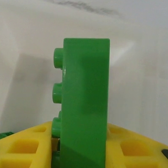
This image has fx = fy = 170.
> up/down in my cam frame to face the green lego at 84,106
Up.
